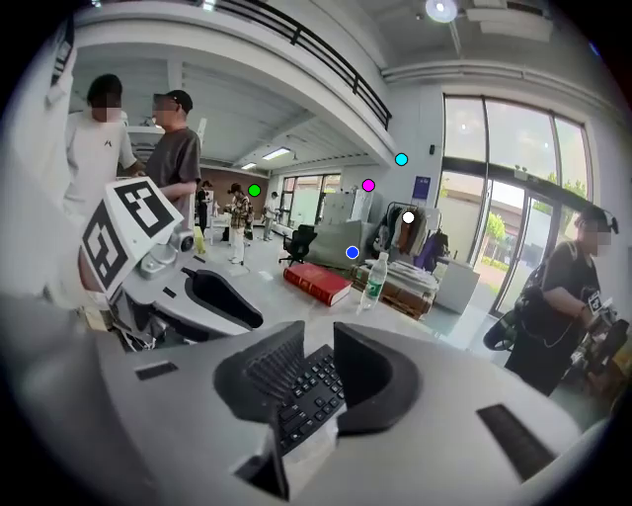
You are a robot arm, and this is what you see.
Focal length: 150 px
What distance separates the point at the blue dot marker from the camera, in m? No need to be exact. 3.1 m.
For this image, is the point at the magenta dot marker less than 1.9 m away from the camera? No.
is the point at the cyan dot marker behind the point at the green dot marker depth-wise No.
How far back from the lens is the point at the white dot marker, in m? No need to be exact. 2.4 m.
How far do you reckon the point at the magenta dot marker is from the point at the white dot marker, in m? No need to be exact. 1.4 m.
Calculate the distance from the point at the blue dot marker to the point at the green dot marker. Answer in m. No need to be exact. 4.9 m.
